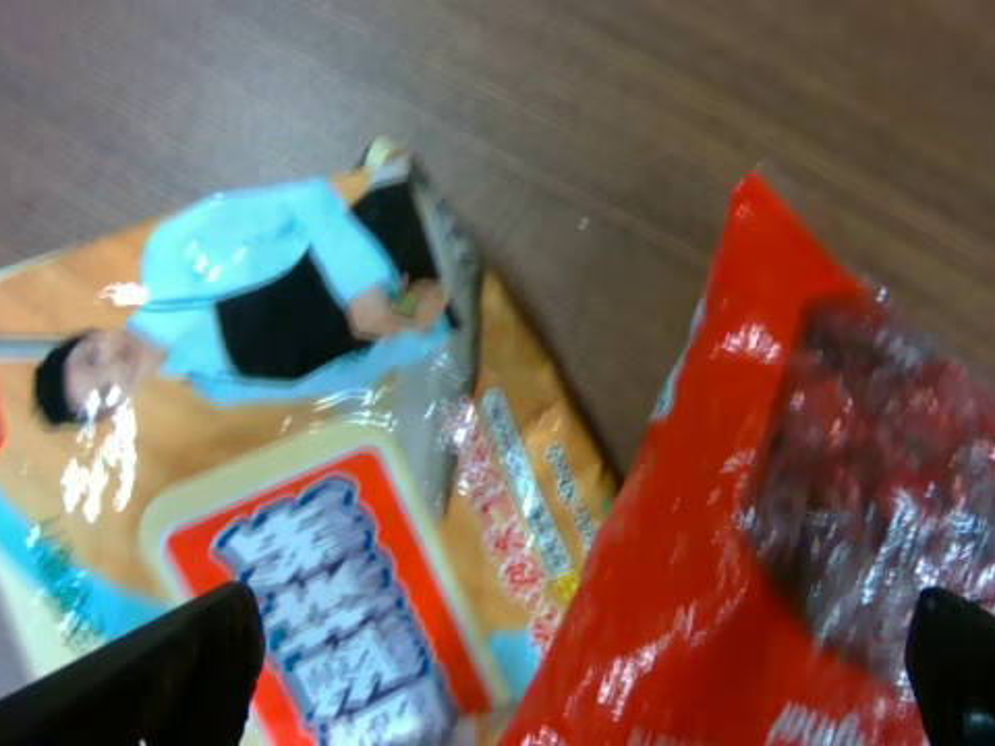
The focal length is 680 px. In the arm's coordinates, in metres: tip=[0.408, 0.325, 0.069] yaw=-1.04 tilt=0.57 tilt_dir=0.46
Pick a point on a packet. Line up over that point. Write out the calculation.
Packet: at (247, 392)
Spot straight below the gripper: (576, 583)
Offset right in the picture ≈ -0.062 m
Offset up in the picture ≈ 0.034 m
Picture right, in the arm's axes = (cos(yaw), sin(yaw)) = (cos(-1.04), sin(-1.04)) = (0.506, -0.862)
Picture up, in the arm's axes = (-sin(yaw), cos(yaw)) = (0.862, 0.506)
Move = offset right * picture right + offset up * picture up = -0.062 * (0.506, -0.862) + 0.034 * (0.862, 0.506) = (-0.002, 0.071) m
Target = tip + move = (0.408, 0.325) + (-0.002, 0.071) = (0.406, 0.396) m
Distance to move = sqrt((-0.002)^2 + 0.071^2) = 0.071 m
Already lined up (within 0.02 m)? 0.071 >= 0.02, so no
